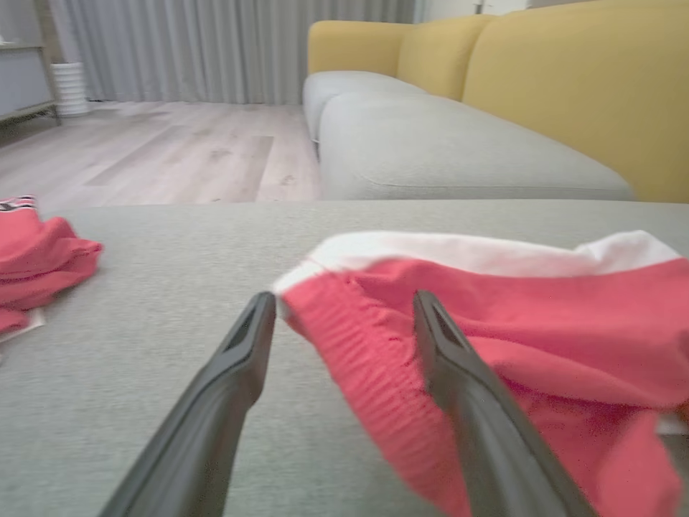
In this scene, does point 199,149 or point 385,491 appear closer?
point 385,491

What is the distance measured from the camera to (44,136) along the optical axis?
209.8 centimetres

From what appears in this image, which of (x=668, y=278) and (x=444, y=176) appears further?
(x=444, y=176)

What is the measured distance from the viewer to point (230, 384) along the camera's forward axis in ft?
0.242

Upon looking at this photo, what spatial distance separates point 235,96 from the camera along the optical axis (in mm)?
3385

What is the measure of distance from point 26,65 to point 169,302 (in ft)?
9.115

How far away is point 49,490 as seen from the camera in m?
0.134

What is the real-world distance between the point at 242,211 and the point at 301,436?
0.880 ft

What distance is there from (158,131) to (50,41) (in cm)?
115.3

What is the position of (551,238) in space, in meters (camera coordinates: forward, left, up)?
(0.320, -0.190, 0.019)

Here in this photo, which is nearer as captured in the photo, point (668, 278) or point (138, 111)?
point (668, 278)

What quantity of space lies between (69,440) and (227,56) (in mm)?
3736

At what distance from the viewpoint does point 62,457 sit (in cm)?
14.5

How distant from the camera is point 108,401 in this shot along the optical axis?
0.168 metres

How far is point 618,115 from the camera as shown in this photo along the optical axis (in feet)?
2.496

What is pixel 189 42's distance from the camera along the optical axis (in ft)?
10.305

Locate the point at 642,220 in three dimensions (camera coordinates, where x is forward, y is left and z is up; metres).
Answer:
(0.382, -0.330, 0.042)
